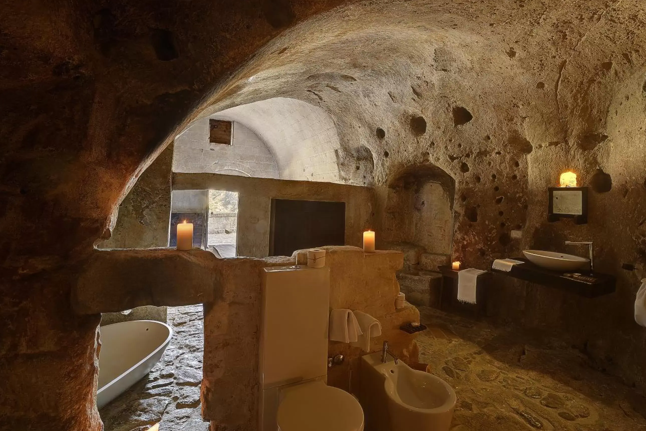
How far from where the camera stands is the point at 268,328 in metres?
2.63

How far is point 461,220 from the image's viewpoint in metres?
6.14

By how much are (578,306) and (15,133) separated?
268 inches

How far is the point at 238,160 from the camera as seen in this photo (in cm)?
1124

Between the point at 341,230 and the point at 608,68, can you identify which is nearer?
the point at 608,68

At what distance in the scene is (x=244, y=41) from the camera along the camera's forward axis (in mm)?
2386

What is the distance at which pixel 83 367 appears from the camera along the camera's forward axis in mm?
2464

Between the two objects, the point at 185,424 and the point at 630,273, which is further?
the point at 630,273

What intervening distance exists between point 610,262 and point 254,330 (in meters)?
4.87

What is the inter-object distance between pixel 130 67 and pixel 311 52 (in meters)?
2.62

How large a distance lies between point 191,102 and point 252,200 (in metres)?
3.74

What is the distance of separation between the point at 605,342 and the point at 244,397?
4.91 metres

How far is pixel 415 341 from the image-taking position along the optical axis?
3.93 meters

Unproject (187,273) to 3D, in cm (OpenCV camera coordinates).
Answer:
(-107, 45, 251)

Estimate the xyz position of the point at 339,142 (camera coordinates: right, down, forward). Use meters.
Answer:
(0.45, -1.98, 8.26)

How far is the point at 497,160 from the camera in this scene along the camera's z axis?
553cm

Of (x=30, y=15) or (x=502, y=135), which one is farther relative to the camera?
(x=502, y=135)

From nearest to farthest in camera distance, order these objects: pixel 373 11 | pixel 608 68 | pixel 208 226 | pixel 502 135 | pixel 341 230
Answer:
pixel 373 11 < pixel 608 68 < pixel 502 135 < pixel 341 230 < pixel 208 226

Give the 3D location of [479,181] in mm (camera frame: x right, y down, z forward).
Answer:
(2977, -656, 5821)

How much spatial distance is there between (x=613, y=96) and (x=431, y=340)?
4.27 meters

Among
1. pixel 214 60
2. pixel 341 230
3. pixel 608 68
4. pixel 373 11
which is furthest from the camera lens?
pixel 341 230

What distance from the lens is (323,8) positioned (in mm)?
2565

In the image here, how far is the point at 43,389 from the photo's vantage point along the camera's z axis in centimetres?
230
